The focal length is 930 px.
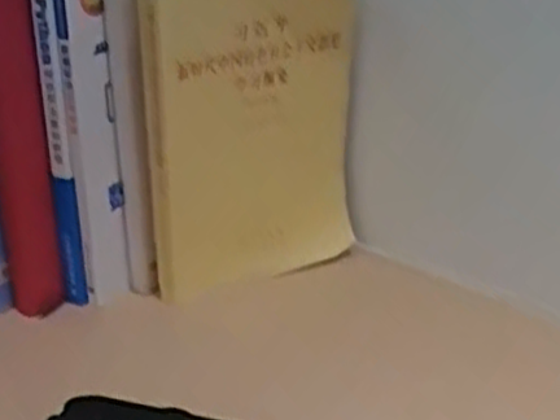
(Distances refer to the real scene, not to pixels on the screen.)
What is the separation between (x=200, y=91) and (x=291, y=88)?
0.067 meters

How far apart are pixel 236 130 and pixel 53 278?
0.148 m

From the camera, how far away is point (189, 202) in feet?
1.895

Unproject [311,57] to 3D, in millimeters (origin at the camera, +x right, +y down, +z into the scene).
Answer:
(19, -95, 590)

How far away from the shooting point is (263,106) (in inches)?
23.00

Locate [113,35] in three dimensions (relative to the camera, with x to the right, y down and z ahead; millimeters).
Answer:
(-97, -102, 542)

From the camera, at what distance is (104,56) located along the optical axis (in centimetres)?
54.7

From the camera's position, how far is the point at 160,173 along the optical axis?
1.862ft

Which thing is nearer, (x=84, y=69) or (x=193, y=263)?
(x=84, y=69)

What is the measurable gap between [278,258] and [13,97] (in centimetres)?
20.2

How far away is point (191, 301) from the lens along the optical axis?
1.926 feet

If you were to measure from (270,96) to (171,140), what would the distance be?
7.1 cm

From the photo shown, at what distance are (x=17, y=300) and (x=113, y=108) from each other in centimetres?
13.8

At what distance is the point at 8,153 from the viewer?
1.792ft

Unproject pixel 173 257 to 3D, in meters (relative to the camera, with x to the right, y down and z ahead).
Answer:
(-0.067, 0.030, 0.586)

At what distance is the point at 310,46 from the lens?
587 mm

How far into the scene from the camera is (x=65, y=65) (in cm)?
53.4

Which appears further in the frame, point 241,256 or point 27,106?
point 241,256

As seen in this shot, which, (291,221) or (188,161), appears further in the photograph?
(291,221)

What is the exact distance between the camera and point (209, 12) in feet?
1.753

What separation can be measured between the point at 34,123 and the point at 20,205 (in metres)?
0.051
